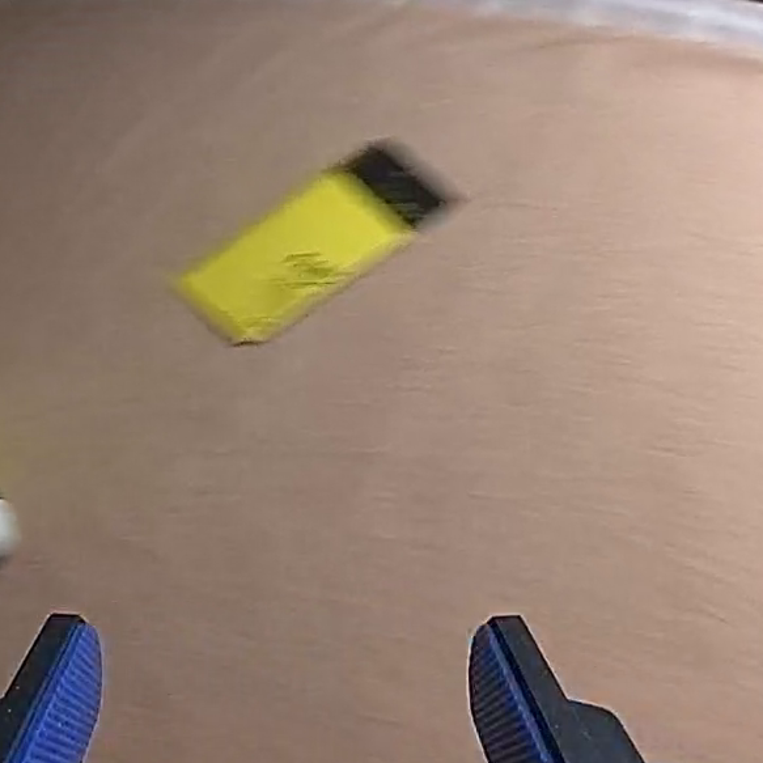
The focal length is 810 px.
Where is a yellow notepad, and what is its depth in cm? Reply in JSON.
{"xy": [368, 203], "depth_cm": 29.4}
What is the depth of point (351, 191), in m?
0.300
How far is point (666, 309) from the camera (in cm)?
23.1
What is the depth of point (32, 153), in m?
0.398
